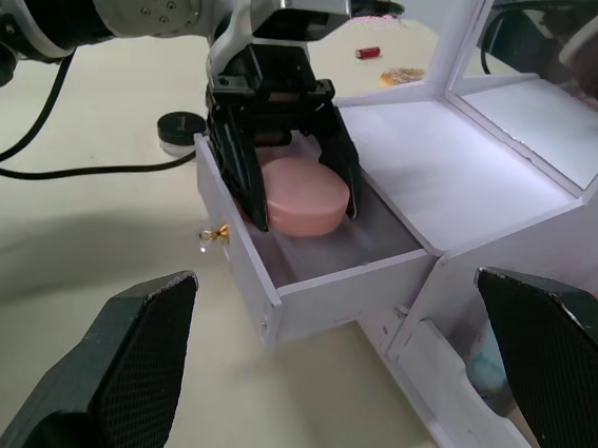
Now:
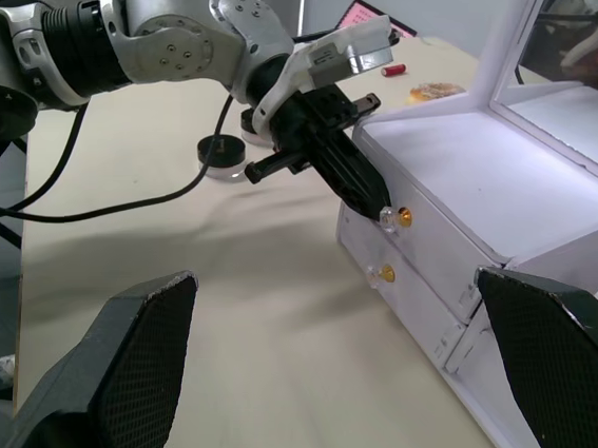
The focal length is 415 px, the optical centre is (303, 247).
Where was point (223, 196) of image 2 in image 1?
[184, 179]
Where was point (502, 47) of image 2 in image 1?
[458, 38]
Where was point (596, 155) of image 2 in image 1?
[542, 149]
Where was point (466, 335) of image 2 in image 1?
[406, 324]
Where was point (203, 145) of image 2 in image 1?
[163, 122]
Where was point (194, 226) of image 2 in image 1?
[152, 209]
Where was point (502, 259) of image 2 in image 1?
[437, 253]
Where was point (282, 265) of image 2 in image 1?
hidden
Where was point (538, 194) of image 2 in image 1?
[481, 186]
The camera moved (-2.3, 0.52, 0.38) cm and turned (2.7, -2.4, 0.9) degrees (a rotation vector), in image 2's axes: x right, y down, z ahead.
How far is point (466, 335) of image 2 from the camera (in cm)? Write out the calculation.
In image 1: (406, 324)
Lens distortion: small
With the camera's turn undone = (406, 324) rotated by (-2.7, 2.4, -0.9) degrees = (427, 344)
Parallax in x = 427 - 466 = -39 px
Pixels from centre = 427 - 303 = 124 px
Depth = (focal length * move right - pixels from centre * move ahead) / parallax = (415 * (-2.3) - 124 * 0.38) / (-39) = (-954.5 - 47.12) / (-39) = -1001.62 / (-39) = 25.7 cm
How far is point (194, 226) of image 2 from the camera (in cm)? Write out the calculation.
In image 1: (152, 209)
Lens distortion: small
With the camera's turn undone = (152, 209) rotated by (-2.7, 2.4, -0.9) degrees = (171, 231)
Parallax in x = 171 - 194 = -23 px
Pixels from centre = 171 - 303 = -132 px
Depth = (focal length * move right - pixels from centre * move ahead) / parallax = (415 * (-2.3) - (-132) * 0.38) / (-23) = (-954.5 - (-50.16)) / (-23) = -904.34 / (-23) = 39.3 cm
